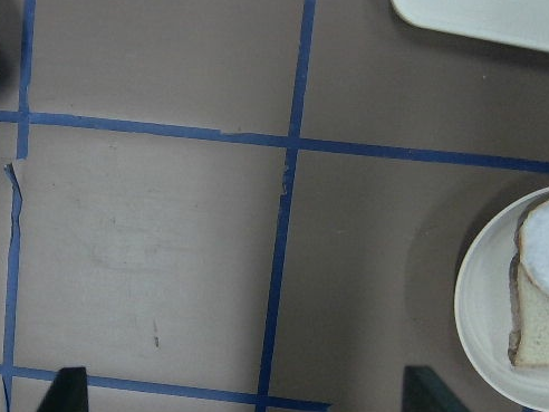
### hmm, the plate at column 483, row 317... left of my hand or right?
Right.

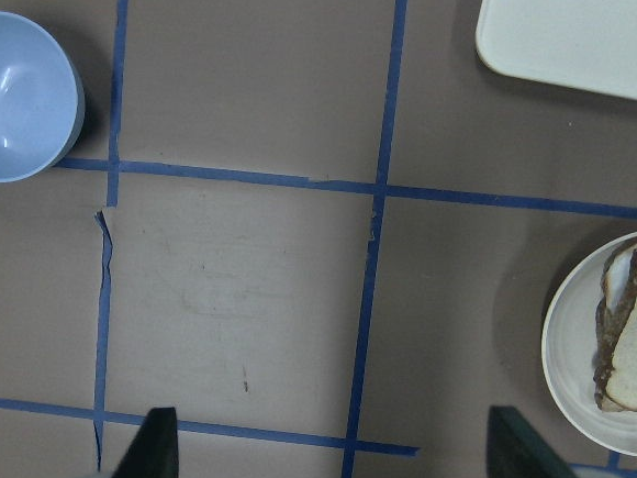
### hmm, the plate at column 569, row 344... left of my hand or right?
Right.

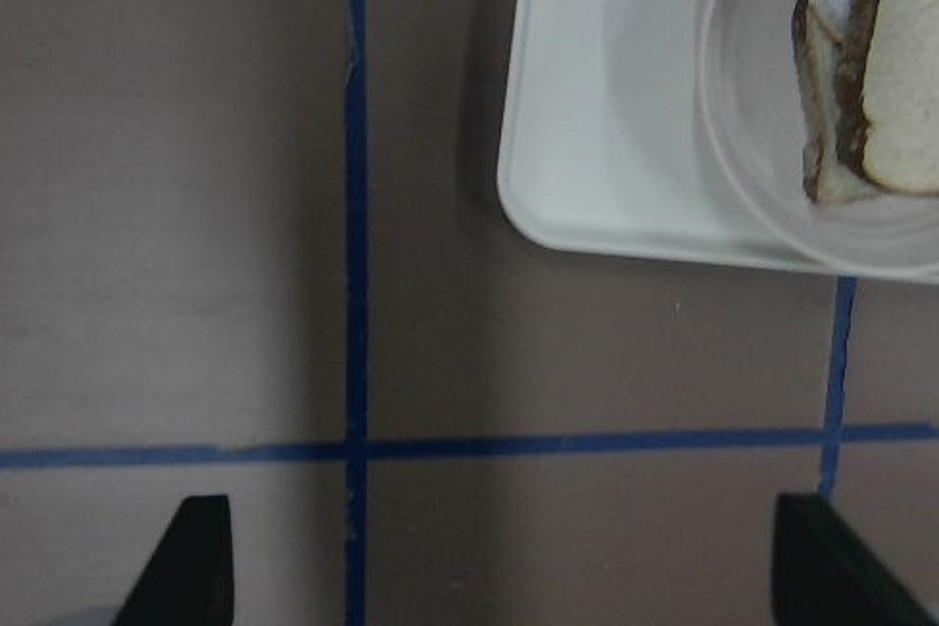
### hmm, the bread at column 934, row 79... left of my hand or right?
Right.

